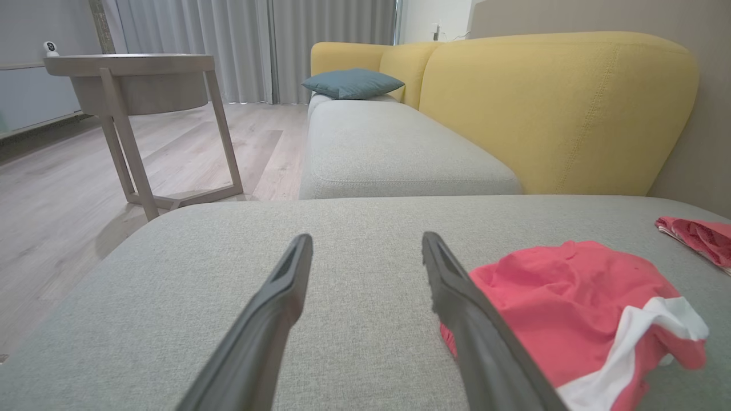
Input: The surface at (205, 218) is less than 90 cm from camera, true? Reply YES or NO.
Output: YES
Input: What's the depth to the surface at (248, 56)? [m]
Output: ~3.195 m
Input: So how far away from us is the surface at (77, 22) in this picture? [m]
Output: ~2.229 m
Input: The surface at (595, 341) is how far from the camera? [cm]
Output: ~17.8 cm
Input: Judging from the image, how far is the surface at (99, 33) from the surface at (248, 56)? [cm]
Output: ~135.9 cm
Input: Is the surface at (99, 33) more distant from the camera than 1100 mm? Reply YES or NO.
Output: YES
